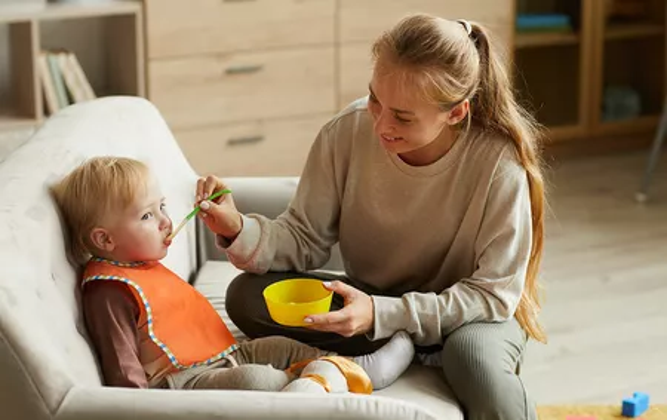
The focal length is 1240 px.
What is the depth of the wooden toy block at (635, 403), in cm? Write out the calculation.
Endpoints: (621, 404), (649, 404)
True size ≈ 6.4 cm
Size in the image = 649 - 621 = 28 px
Distance = focal length · true size / size in the image = 1240 · 6.4 / 28 = 283.4 cm
